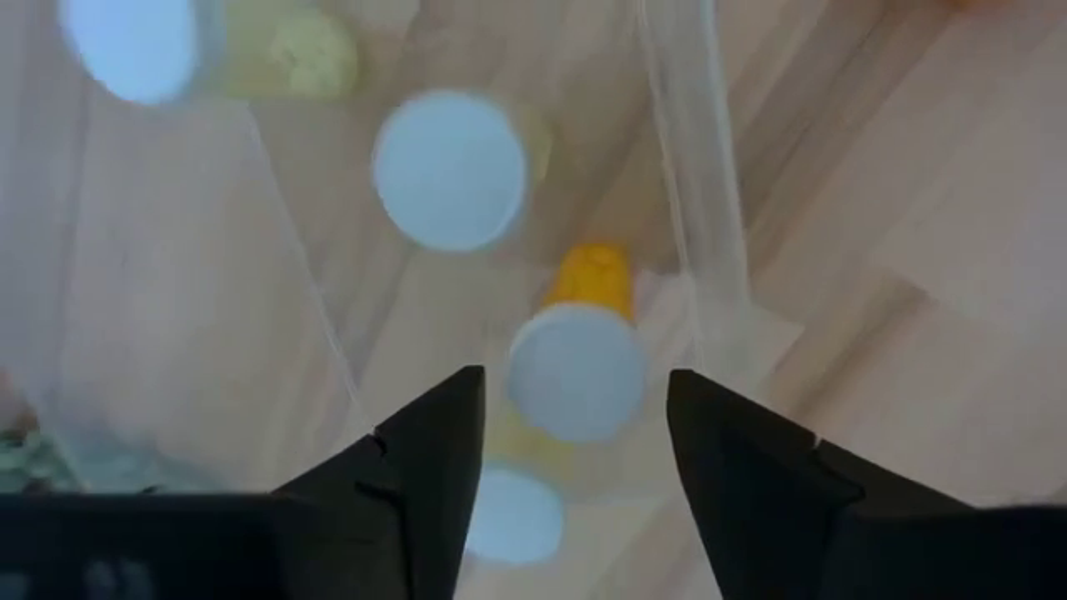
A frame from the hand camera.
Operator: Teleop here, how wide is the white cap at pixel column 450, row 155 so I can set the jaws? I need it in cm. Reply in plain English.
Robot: In reality, the white cap at pixel column 450, row 155 is 2.6 centimeters wide.
